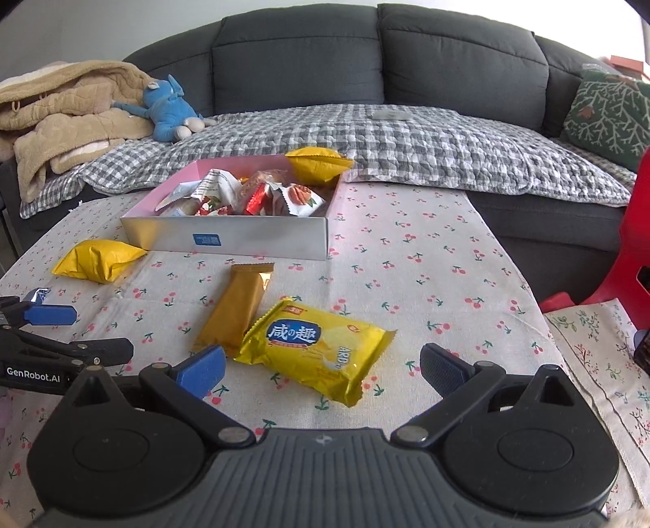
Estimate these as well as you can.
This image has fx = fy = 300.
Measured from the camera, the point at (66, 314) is 20 cm away.
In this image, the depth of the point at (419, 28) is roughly 68 cm.
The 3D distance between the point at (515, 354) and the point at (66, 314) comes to 37 cm.
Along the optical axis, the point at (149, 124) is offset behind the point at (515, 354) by 58 cm.
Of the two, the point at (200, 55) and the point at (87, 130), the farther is the point at (200, 55).
